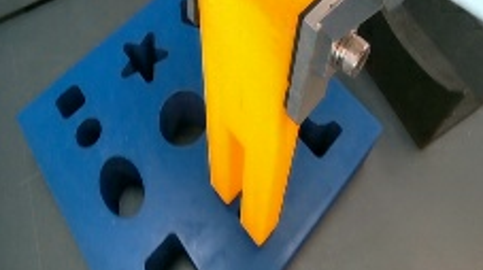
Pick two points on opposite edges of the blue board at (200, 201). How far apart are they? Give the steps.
Real size ≈ 23.9 cm
Opposite edges: (49, 87), (285, 265)
Size in pixels = sqrt((285 - 49)^2 + (265 - 87)^2) = 296 px
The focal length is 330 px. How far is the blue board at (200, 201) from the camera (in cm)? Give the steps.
Distance from the camera = focal length * real size / size in pixels = 330 * 23.9 / 296 = 26.6 cm
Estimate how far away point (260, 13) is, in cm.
12.0
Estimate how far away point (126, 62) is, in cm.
31.4
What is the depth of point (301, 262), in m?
0.286
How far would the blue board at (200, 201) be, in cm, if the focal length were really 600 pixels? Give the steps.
Distance from the camera = focal length * real size / size in pixels = 600 * 23.9 / 296 = 48.4 cm
